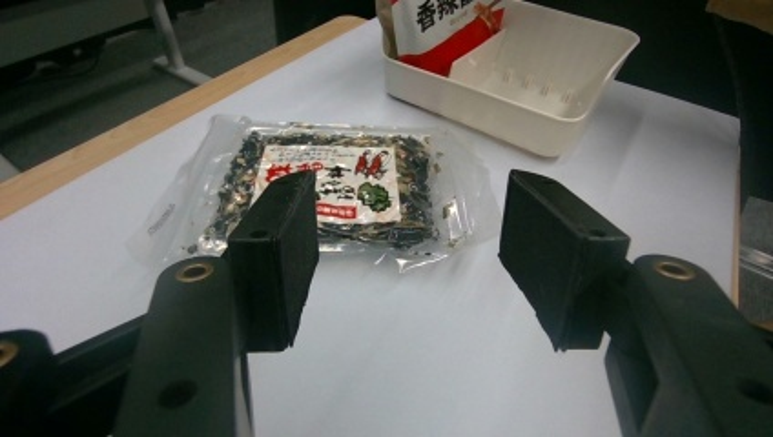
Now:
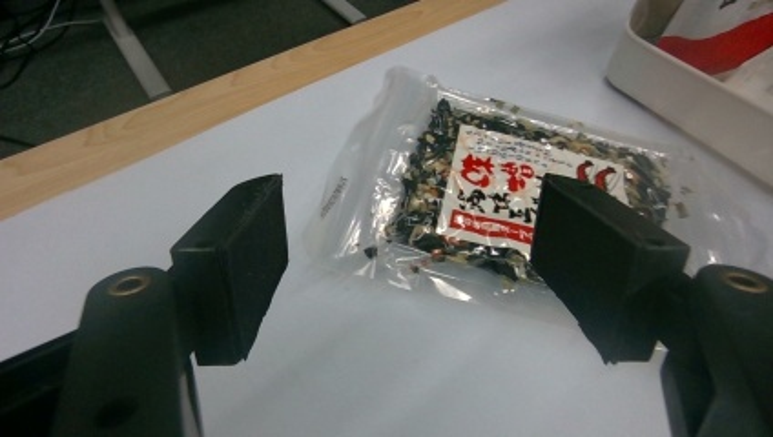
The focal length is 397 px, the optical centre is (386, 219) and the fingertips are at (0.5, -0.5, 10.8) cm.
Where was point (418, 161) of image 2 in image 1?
[231, 177]
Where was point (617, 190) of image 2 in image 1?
[388, 165]
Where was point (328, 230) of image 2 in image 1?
[158, 243]
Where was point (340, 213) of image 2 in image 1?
[168, 229]
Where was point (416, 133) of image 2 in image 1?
[229, 159]
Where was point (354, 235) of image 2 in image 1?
[180, 241]
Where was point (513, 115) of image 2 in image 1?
[309, 131]
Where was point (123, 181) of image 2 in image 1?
out of view
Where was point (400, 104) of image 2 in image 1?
[216, 141]
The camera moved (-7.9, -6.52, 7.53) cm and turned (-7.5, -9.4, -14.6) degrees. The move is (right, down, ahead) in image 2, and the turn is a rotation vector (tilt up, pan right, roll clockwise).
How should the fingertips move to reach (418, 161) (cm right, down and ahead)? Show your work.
Same point in image 1: (231, 177)
Lens distortion: small
Without the rotation = (231, 177) rotated by (7.5, 9.4, 14.6) degrees = (320, 98)
Parallax in x = 320 - 418 = -98 px
Pixels from centre = 320 - 386 = -66 px
Depth = (focal length * move right - pixels from centre * move ahead) / parallax = (397 * (-7.9) - (-66) * 7.53) / (-98) = (-3136.3 - (-496.98)) / (-98) = -2639.32 / (-98) = 26.9 cm
Right of the camera = (x - centre x) * depth / focal length = (418 - 386) * 26.9 / 397 = 2.2 cm
Down from the camera = (y - centre y) * depth / focal length = (161 - 219) * 26.9 / 397 = -3.9 cm
Offset = (right, down, depth) - fingertips = (2.2, -3.9, 26.9) - (0.5, -0.5, 10.8) = (1.7, -3.4, 16.1) cm
Would closing now pinch that exact spot? no
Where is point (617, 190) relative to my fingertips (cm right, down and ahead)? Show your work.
Same point in image 1: (388, 165)
Lens distortion: small
Without the rotation = (388, 165) rotated by (7.5, 9.4, 14.6) degrees = (475, 121)
Parallax in x = 475 - 617 = -142 px
Pixels from centre = 475 - 386 = 89 px
Depth = (focal length * move right - pixels from centre * move ahead) / parallax = (397 * (-7.9) - 89 * 7.53) / (-142) = (-3136.3 - 670.17) / (-142) = -3806.47 / (-142) = 26.8 cm
Right of the camera = (x - centre x) * depth / focal length = (617 - 386) * 26.8 / 397 = 15.6 cm
Down from the camera = (y - centre y) * depth / focal length = (190 - 219) * 26.8 / 397 = -2.0 cm
Offset = (right, down, depth) - fingertips = (15.6, -2.0, 26.8) - (0.5, -0.5, 10.8) = (15.1, -1.5, 16.0) cm
Would closing now pinch that exact spot? no
